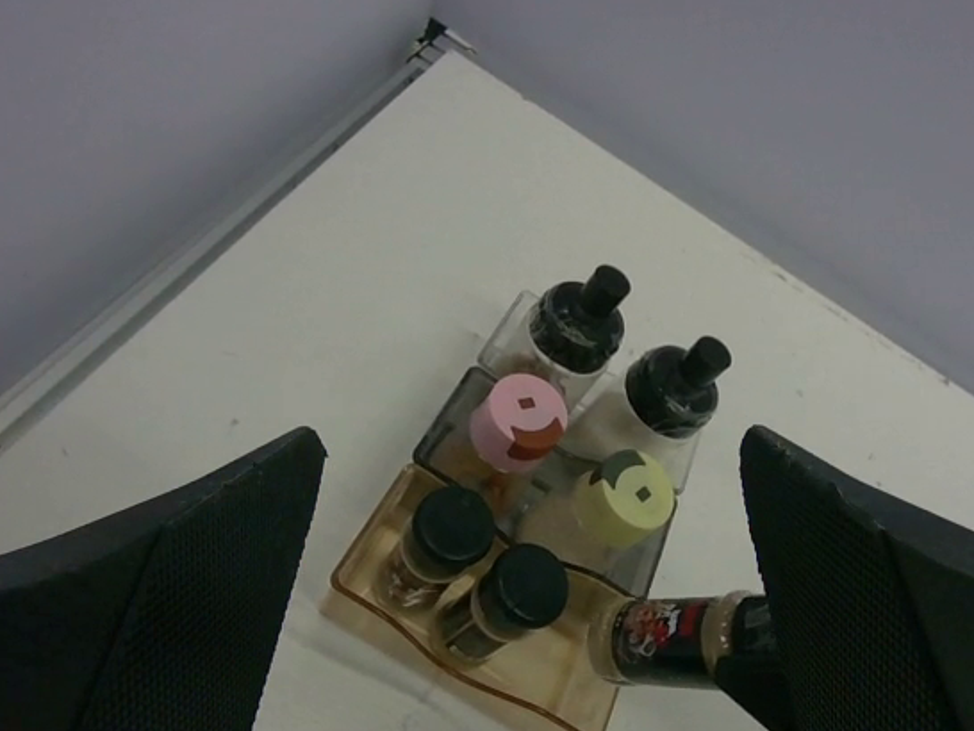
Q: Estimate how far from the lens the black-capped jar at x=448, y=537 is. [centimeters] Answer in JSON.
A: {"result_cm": 32.6}
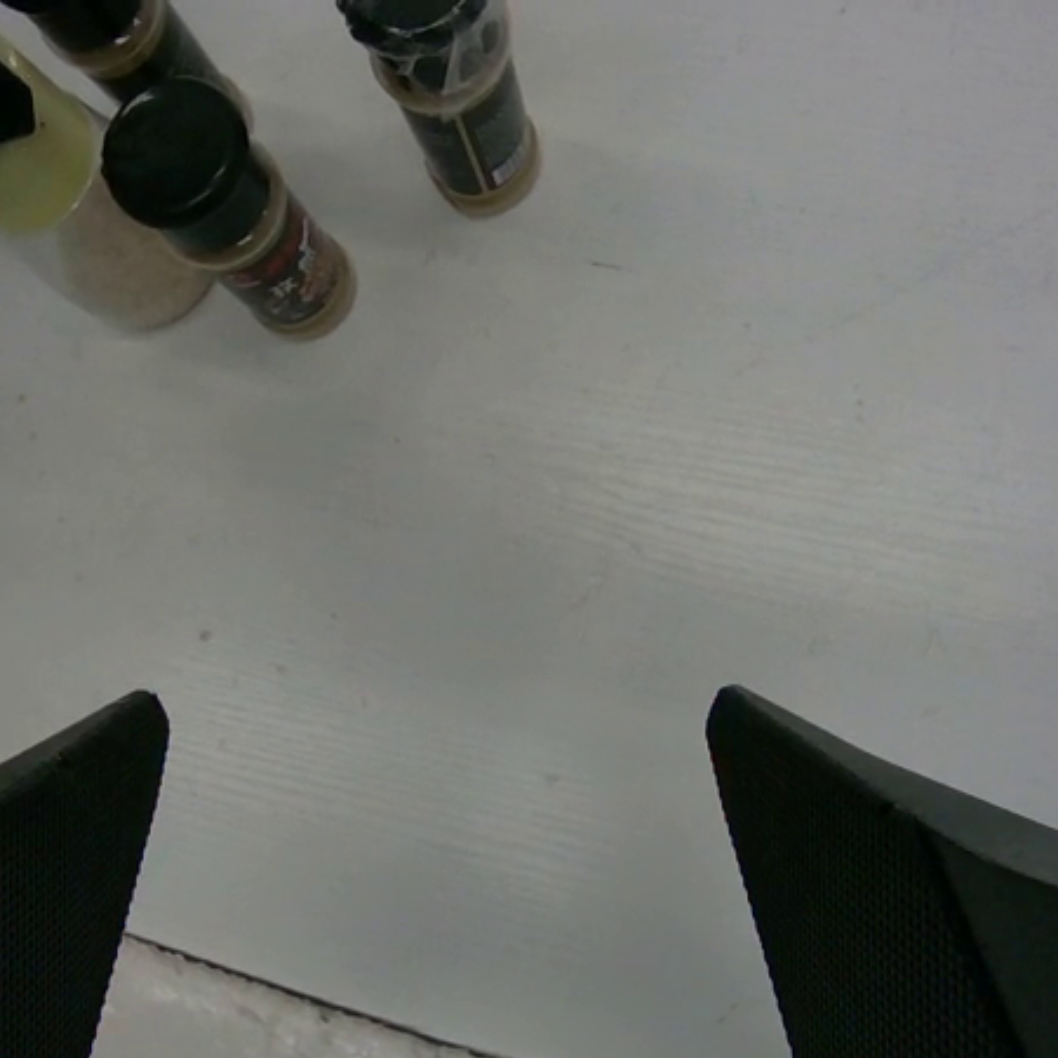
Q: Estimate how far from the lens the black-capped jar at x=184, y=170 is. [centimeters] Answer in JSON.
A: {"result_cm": 23.5}
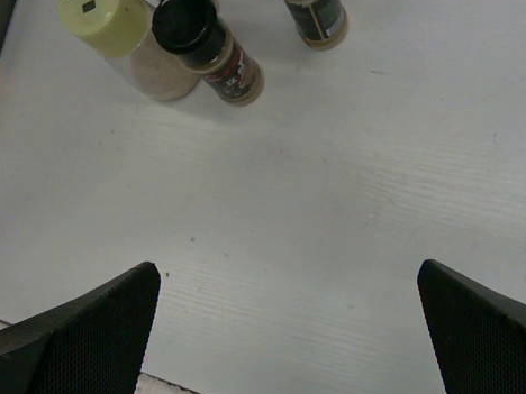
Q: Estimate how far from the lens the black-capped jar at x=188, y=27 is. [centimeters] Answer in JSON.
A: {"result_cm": 25.4}
